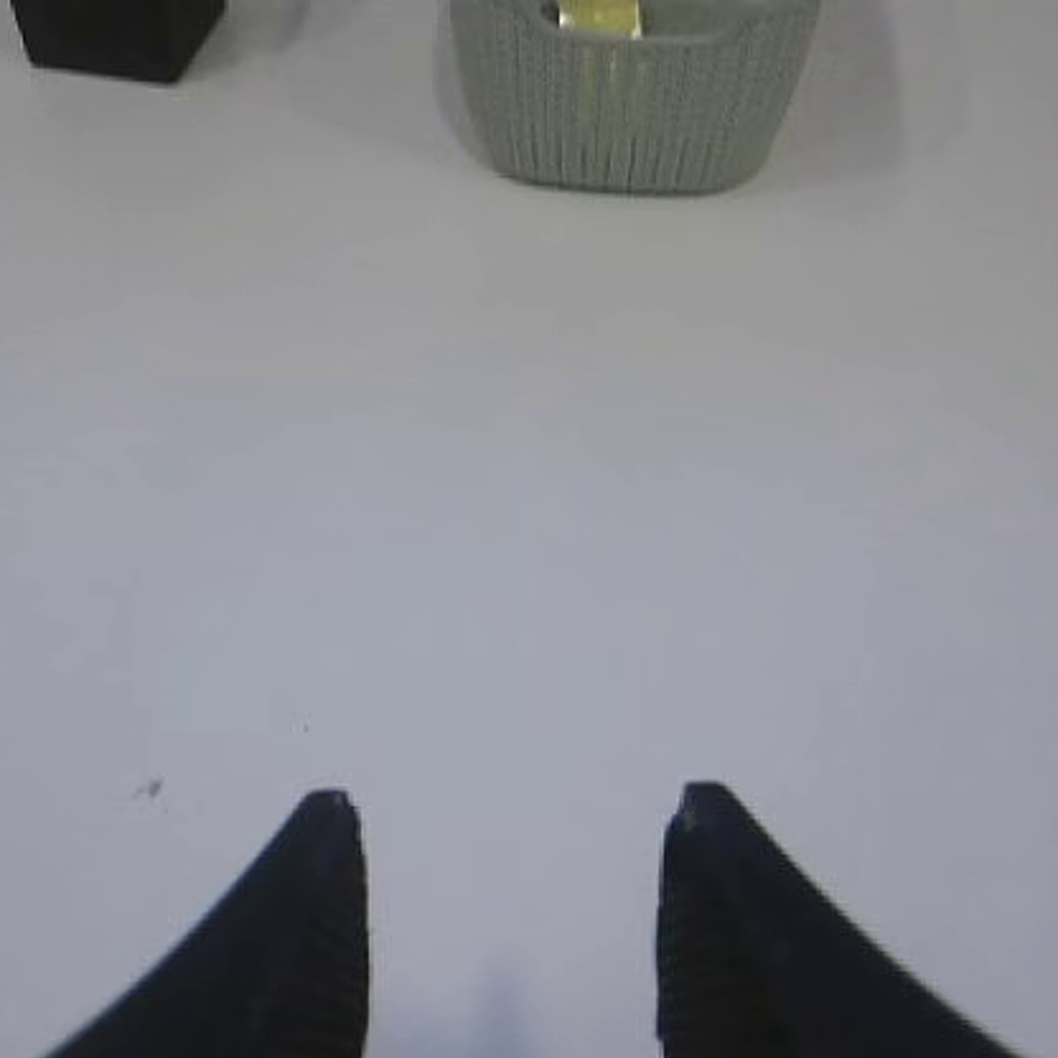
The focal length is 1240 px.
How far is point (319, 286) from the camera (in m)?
0.498
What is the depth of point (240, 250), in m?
0.511
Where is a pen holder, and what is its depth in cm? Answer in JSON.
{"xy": [670, 113], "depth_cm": 49.1}
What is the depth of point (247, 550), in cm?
41.6
